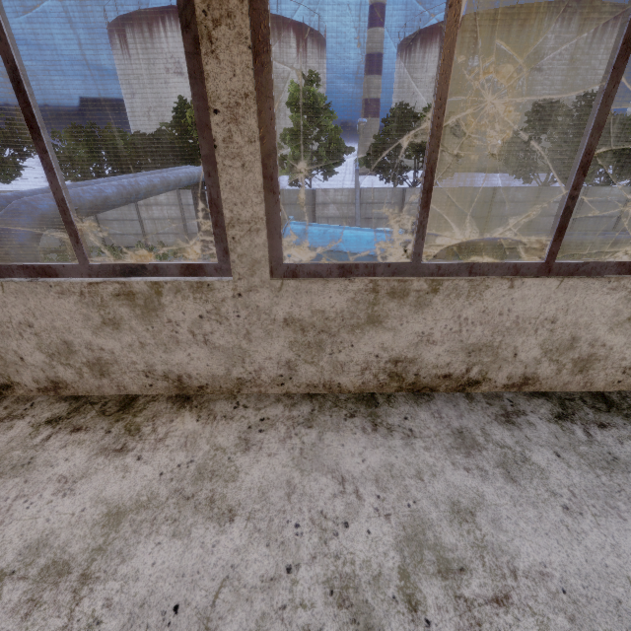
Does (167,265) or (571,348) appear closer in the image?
(167,265)

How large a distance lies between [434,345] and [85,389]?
2.25 meters

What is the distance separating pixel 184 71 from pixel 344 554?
89.2 metres

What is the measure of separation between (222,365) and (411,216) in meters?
21.4

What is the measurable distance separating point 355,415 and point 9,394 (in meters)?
2.27

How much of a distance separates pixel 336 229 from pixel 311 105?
13374 millimetres

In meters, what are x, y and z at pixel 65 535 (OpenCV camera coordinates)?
(-1.05, 0.93, 1.33)

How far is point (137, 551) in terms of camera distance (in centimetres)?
127

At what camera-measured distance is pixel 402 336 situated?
188cm

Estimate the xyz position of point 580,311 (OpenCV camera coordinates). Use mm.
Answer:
(1511, -25, 1801)

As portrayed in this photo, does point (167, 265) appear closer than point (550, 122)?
Yes

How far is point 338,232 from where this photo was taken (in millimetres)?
14523

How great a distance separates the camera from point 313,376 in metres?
2.01

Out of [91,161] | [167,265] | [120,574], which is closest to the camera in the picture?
[120,574]

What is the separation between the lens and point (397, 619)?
3.56 ft

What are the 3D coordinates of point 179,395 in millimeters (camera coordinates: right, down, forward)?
(-889, 527, 2068)

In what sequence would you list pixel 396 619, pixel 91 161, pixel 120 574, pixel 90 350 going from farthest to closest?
pixel 91 161, pixel 90 350, pixel 120 574, pixel 396 619

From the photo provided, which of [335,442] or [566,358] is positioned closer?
[335,442]

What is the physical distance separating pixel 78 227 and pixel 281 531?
1.76m

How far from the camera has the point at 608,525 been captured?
4.42 ft

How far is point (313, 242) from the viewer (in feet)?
48.2

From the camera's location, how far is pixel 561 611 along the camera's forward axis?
1.10 metres

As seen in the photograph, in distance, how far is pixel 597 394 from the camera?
80.7 inches
